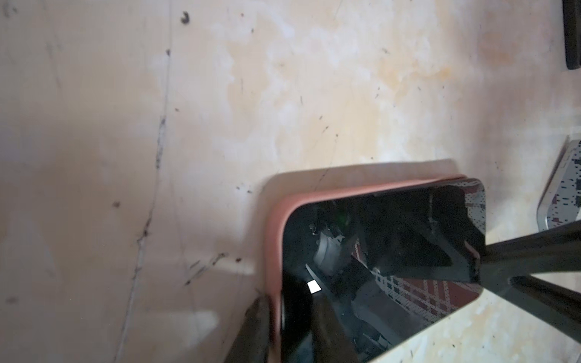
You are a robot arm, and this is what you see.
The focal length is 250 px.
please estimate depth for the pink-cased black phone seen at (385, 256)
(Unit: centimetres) 11.8 centimetres
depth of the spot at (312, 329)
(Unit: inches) 3.8 inches
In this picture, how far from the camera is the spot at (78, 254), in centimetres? 7.1 centimetres
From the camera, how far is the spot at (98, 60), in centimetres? 7.0 centimetres
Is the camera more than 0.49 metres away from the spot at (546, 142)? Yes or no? no
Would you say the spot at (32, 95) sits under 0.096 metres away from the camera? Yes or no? yes
